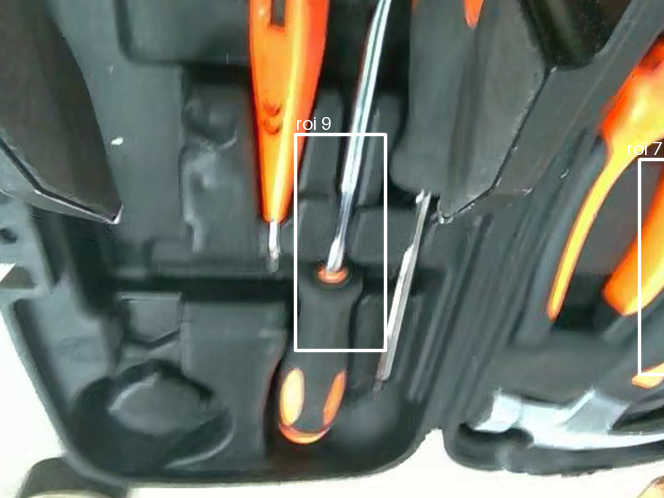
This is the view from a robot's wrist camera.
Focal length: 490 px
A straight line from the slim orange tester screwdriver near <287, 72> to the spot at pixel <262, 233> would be 4.7 centimeters long.
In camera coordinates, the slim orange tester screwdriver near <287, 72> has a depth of 11.1 centimeters.
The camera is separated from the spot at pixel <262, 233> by 13.9 centimeters.
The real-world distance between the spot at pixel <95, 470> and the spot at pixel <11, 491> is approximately 8.1 centimeters.
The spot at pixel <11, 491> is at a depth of 22.5 centimeters.
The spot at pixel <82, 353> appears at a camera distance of 15.5 centimeters.
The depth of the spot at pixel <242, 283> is 16.3 centimeters.
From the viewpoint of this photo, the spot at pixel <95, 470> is 18.1 centimeters away.
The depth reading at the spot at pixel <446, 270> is 15.4 centimeters.
